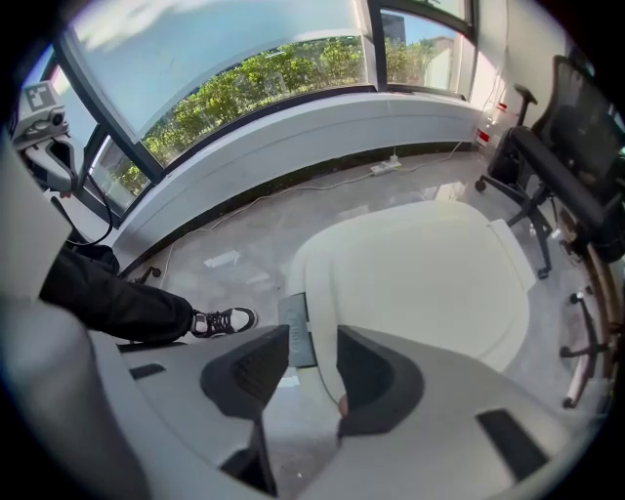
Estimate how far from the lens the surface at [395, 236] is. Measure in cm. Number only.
13.7
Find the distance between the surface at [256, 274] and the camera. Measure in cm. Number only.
64.0
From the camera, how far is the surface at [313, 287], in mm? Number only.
132
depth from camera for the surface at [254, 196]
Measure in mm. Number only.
864
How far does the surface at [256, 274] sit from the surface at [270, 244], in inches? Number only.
6.2
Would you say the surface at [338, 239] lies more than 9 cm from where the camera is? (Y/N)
Y
